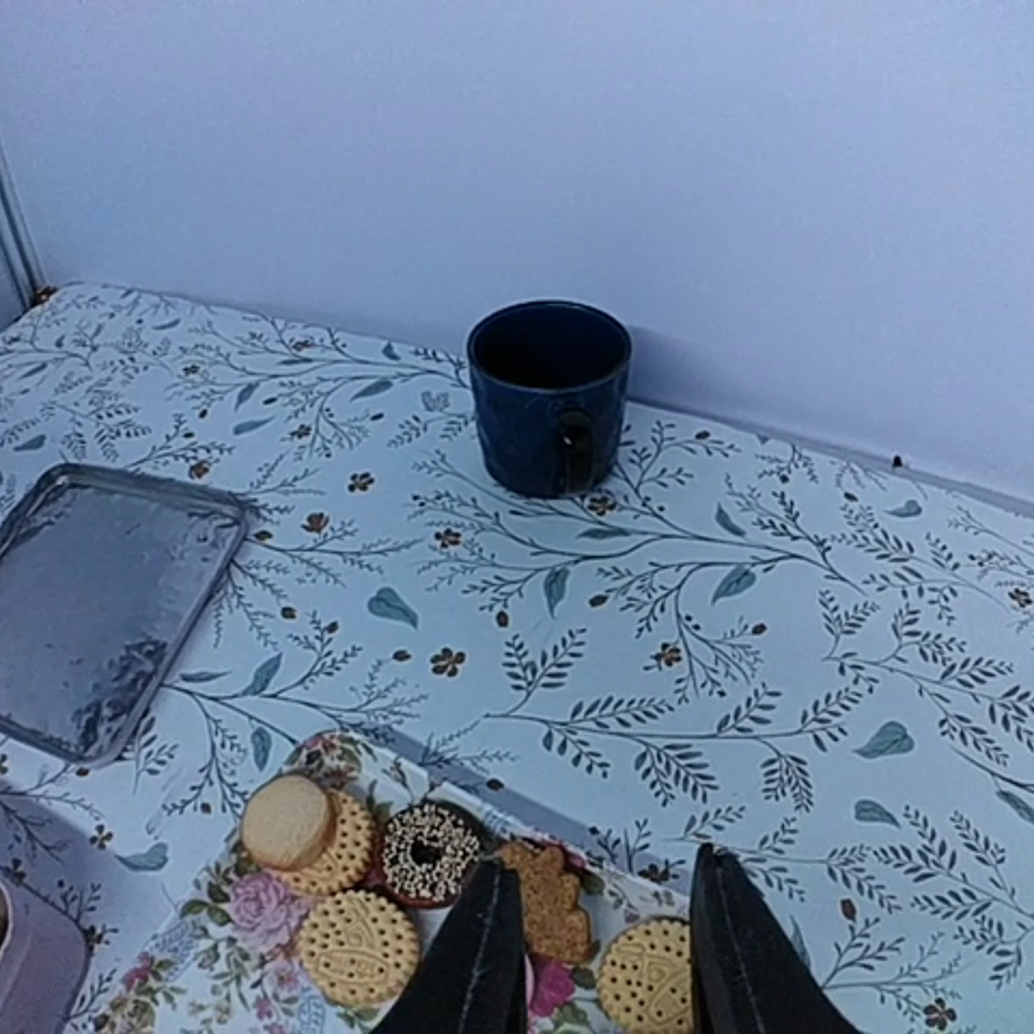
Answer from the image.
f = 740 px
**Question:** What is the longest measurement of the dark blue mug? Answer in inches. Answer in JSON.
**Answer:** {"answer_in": 4.5}

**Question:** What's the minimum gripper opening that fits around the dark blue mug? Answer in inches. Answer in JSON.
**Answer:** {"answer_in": 3.1}

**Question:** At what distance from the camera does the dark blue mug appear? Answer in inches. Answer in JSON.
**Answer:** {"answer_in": 17.1}

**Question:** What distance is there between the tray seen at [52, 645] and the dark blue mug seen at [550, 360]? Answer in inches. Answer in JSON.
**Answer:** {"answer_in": 13.3}

